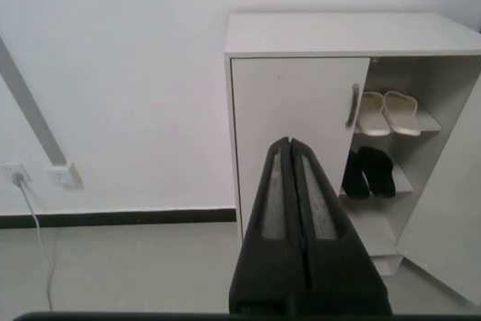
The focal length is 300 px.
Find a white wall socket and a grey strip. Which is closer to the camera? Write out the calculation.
White wall socket: pixel (65, 176), depth ≈ 97.0 cm
Grey strip: pixel (31, 108), depth ≈ 82.4 cm
Depths: 82.4 < 97.0
Closer to the camera: grey strip
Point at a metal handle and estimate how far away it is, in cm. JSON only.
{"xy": [355, 85], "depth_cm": 54.7}
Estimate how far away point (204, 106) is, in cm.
86.9
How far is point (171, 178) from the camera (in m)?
1.038
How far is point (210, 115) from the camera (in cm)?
88.6
